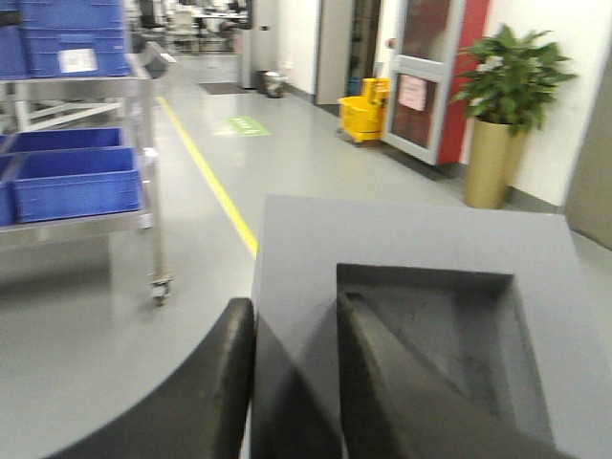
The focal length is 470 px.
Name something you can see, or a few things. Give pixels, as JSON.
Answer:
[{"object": "glazed door", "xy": [426, 76]}, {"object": "yellow mop bucket", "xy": [362, 112]}]

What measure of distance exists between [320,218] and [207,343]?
54 millimetres

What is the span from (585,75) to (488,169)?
68.3 cm

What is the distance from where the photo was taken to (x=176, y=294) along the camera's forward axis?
79.71 inches

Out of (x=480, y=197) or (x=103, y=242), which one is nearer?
(x=103, y=242)

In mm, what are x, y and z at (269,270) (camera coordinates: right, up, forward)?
(-7, -16, 124)

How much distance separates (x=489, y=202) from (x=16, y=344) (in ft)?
8.355

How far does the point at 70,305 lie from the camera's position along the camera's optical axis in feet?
6.354

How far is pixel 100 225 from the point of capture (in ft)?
5.832

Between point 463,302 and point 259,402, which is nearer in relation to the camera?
point 259,402

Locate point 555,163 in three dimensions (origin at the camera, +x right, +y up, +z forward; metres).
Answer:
(1.470, 0.266, 2.701)

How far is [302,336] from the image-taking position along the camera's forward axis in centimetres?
11.6

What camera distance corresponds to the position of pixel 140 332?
5.863 feet

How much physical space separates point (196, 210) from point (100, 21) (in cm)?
135.9

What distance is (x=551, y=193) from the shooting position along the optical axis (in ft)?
9.010

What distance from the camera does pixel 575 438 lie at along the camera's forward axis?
0.380ft

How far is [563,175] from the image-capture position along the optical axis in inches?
104.84
